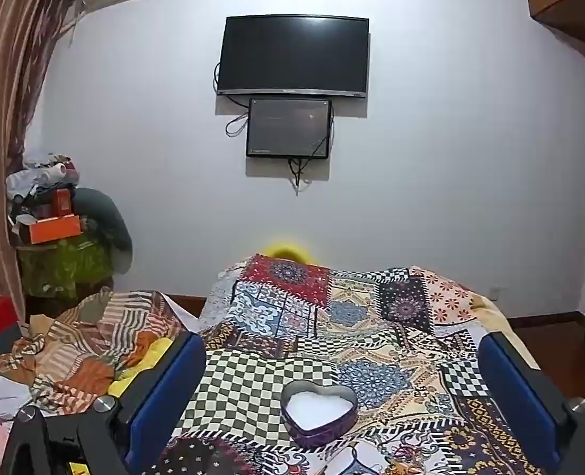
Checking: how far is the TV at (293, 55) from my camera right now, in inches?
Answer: 55.1 in.
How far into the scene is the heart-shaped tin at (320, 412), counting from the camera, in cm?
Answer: 36.8 cm.
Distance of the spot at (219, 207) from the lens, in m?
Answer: 1.650 m.
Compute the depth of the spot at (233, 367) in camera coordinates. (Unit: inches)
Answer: 18.2 in.
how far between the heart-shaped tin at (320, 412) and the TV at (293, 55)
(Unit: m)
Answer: 1.508 m.
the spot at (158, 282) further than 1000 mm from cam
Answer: Yes.
